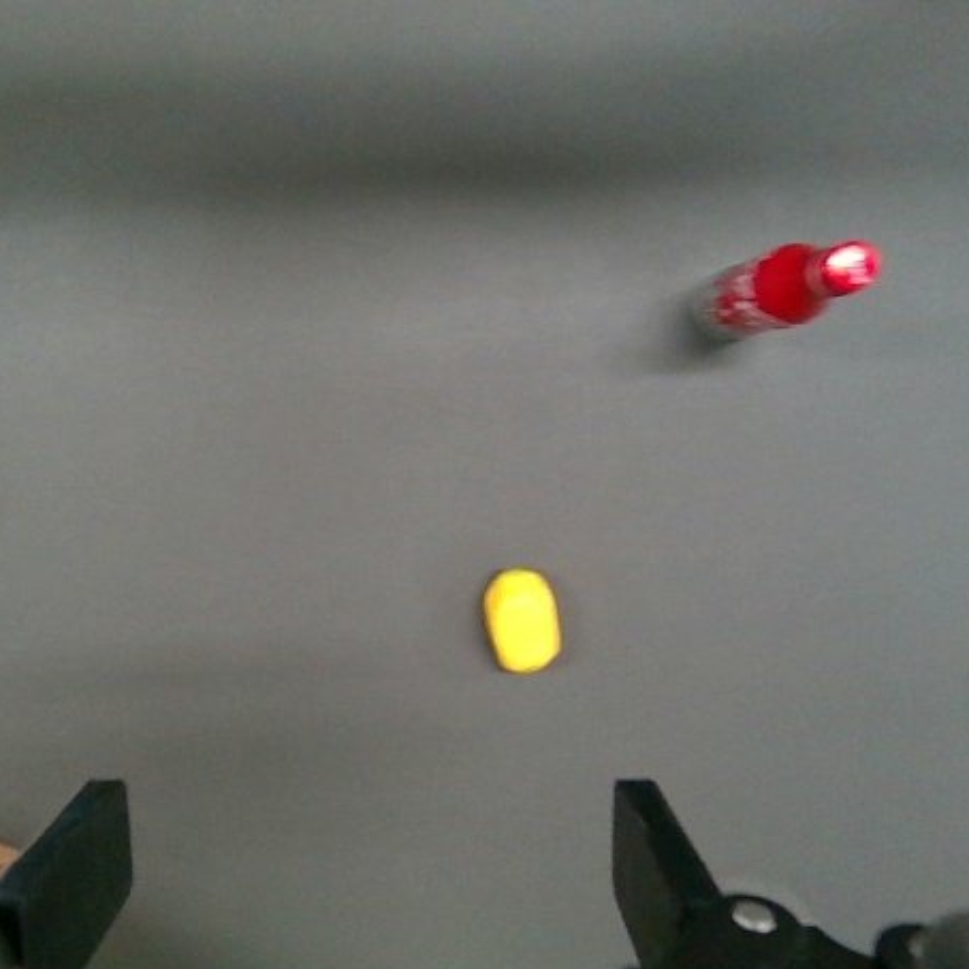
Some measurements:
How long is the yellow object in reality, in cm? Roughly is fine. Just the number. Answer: 8
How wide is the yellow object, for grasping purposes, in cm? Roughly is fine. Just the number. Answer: 5
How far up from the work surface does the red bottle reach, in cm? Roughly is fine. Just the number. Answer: 18
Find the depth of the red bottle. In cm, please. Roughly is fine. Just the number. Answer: 48
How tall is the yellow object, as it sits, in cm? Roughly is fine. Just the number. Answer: 4
